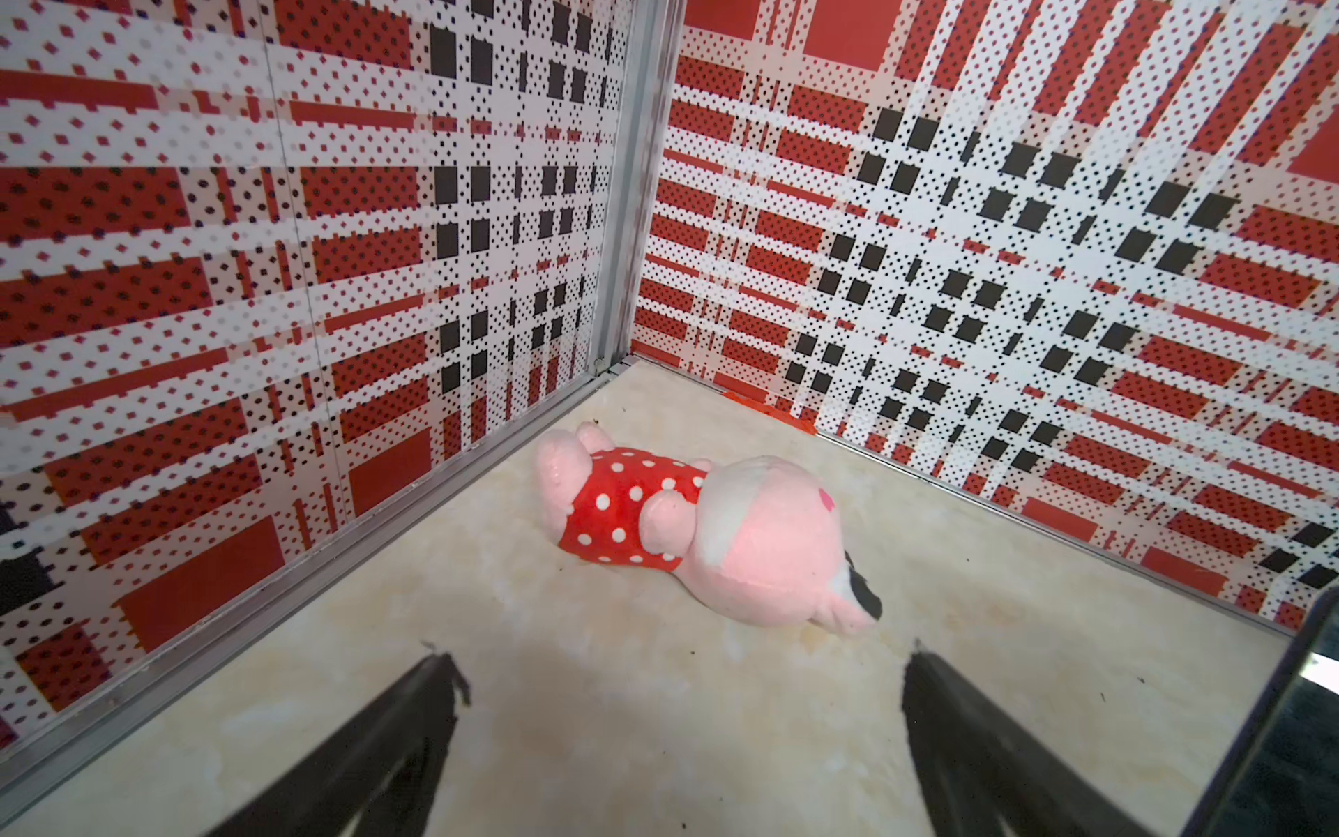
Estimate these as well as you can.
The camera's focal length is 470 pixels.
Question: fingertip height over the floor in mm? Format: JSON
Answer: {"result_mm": 151}

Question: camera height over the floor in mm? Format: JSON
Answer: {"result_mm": 242}

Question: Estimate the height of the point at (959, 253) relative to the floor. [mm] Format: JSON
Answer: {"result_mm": 189}

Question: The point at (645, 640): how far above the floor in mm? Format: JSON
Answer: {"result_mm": 0}

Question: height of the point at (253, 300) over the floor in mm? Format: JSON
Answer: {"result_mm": 119}

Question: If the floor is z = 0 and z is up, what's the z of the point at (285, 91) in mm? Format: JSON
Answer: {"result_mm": 206}

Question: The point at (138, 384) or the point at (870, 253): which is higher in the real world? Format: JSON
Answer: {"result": "point at (870, 253)"}

